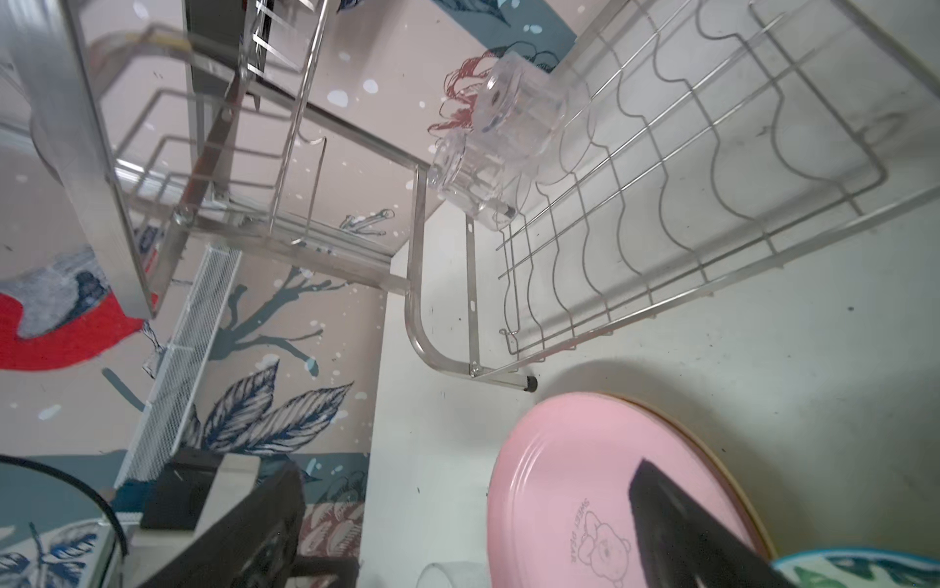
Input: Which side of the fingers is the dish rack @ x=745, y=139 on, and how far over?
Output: Right by 8.1 inches.
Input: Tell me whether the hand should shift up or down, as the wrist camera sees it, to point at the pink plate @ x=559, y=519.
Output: Down.
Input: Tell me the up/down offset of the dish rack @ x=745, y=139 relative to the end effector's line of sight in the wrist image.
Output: Up by 2.8 inches.
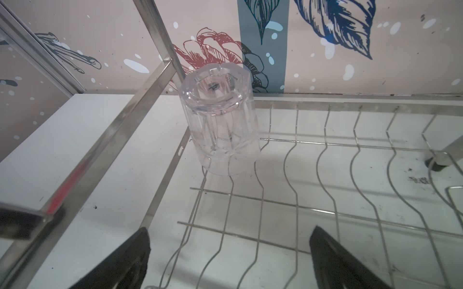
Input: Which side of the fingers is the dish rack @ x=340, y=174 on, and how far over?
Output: Right by 6.0 inches.
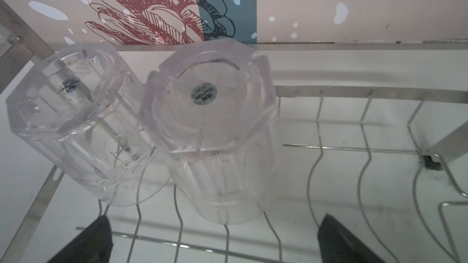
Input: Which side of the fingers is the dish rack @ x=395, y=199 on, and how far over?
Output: Right by 6.3 inches.
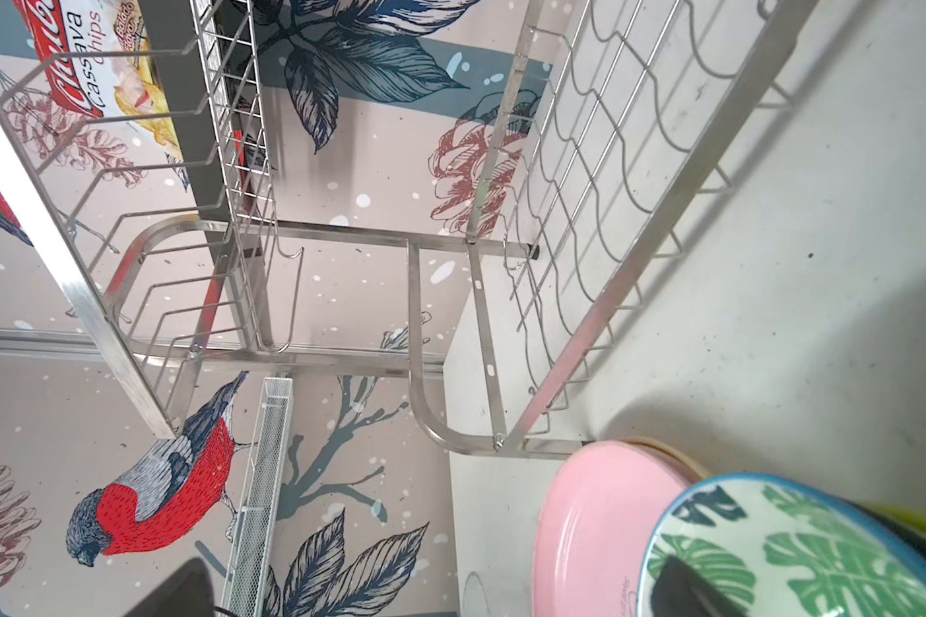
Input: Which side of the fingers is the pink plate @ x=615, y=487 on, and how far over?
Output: Right by 4.7 inches.
